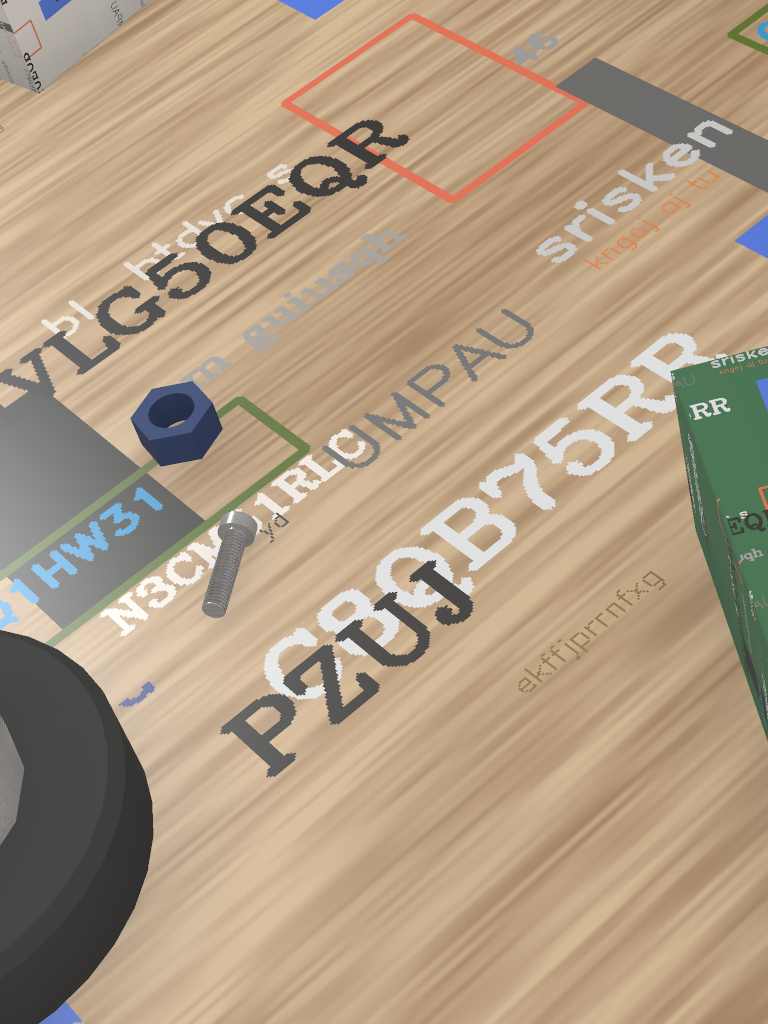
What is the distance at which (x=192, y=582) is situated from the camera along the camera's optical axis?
0.674 m

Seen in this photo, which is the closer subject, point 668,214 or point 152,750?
point 152,750

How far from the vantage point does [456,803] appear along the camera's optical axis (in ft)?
1.948

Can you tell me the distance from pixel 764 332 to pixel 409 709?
0.610 feet

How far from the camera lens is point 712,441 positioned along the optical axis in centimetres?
56.8

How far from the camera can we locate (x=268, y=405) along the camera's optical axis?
723mm

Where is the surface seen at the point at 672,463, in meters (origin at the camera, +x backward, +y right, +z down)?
(-0.664, 0.093, -0.016)

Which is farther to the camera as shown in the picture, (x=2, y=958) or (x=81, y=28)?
(x=81, y=28)

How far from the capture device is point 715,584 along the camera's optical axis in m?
0.621

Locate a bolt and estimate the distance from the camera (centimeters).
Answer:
(228, 560), 66.4 centimeters

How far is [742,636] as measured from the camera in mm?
579

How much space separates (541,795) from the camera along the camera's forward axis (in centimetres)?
58.9

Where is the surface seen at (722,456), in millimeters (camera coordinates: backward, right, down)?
(-564, 93, -15)

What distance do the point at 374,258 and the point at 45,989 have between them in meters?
0.314

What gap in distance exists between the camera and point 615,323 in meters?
0.713

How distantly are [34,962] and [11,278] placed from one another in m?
0.331

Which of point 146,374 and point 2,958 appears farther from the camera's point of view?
point 146,374

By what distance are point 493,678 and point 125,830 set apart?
4.73 inches
